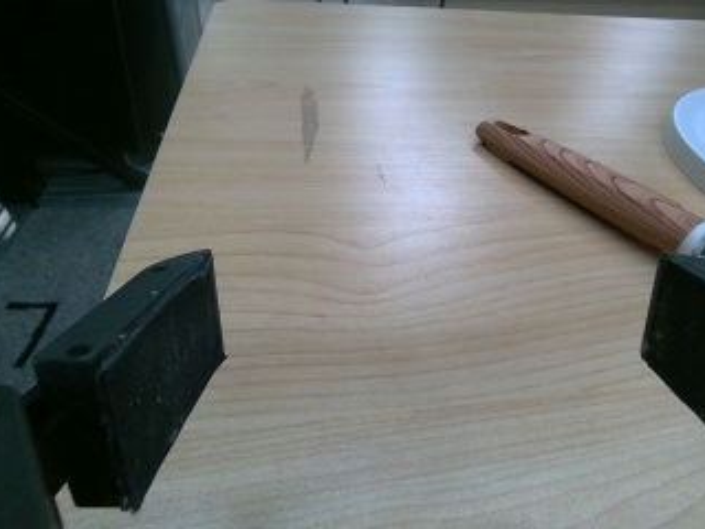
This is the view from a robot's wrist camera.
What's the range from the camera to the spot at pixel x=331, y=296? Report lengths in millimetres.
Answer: 169 millimetres
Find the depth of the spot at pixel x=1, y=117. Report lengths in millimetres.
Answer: 1238 millimetres
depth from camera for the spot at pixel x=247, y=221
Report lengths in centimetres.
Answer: 19.8 centimetres
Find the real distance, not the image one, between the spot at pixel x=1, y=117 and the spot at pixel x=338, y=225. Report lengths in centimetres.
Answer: 139.5 centimetres
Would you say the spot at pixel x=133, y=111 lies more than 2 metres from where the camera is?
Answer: No
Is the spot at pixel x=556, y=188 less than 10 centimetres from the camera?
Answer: No
